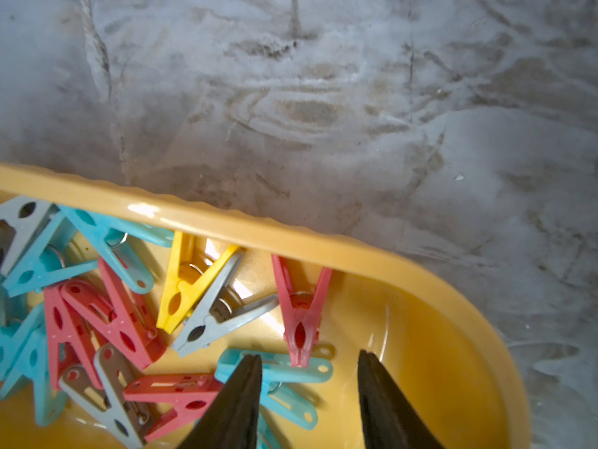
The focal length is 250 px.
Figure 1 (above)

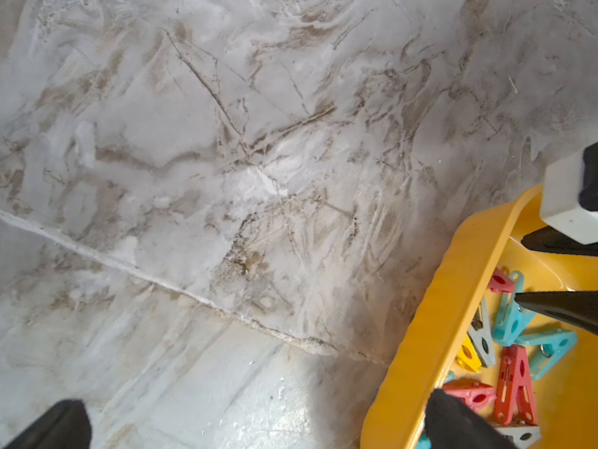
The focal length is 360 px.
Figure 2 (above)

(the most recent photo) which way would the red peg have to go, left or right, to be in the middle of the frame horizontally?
left
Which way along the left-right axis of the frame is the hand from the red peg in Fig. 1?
right
